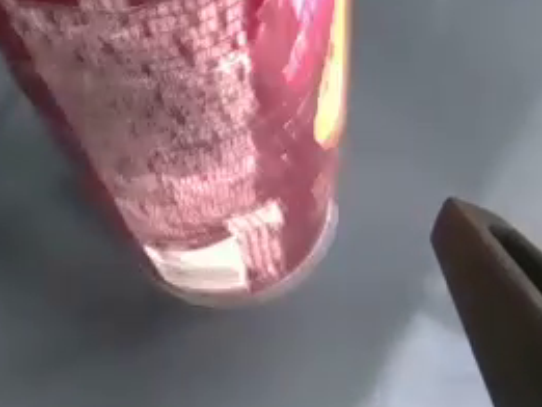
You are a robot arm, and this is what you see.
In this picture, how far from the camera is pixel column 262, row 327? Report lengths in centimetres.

~20.7 centimetres

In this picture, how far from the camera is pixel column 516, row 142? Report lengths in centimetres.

~23.9 centimetres

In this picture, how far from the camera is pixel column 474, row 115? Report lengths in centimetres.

~24.3 centimetres

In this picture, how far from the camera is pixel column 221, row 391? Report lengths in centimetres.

~19.8 centimetres

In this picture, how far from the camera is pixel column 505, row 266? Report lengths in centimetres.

~11.4 centimetres

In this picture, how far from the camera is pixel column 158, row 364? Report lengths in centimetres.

~20.0 centimetres

